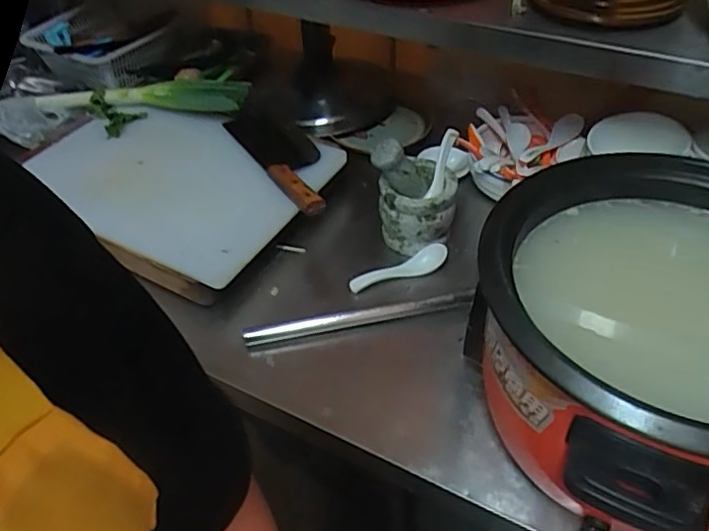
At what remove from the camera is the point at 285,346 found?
0.742 m

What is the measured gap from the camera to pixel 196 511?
35.8cm

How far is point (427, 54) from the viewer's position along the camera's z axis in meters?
1.036

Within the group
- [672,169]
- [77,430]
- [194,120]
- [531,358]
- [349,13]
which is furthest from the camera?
[194,120]

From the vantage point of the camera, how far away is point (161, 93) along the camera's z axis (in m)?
1.039

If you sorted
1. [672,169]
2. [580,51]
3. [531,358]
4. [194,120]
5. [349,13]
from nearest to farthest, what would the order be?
[531,358], [672,169], [580,51], [349,13], [194,120]

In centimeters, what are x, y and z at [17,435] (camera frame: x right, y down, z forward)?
(-12.8, 6.4, 22.1)

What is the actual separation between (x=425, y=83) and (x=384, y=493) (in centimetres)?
73.6

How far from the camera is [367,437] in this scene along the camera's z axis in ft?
2.113

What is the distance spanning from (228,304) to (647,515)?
0.550 m

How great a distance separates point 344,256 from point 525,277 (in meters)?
0.326

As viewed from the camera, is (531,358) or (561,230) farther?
(561,230)

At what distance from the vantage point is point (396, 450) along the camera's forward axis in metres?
0.631

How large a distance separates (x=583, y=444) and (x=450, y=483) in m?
0.214

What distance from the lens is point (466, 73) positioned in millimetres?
981

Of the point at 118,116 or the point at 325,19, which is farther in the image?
the point at 118,116

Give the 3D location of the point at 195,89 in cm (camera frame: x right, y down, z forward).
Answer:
(-27.9, -30.9, 102.7)

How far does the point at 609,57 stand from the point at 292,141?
480mm

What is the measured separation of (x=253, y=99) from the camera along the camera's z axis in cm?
105.2

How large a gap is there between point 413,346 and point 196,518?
1.374 feet

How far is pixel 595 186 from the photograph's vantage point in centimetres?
59.6

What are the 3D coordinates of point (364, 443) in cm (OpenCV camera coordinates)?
(1.1, 19.4, 64.0)

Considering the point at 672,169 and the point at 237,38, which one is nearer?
the point at 672,169
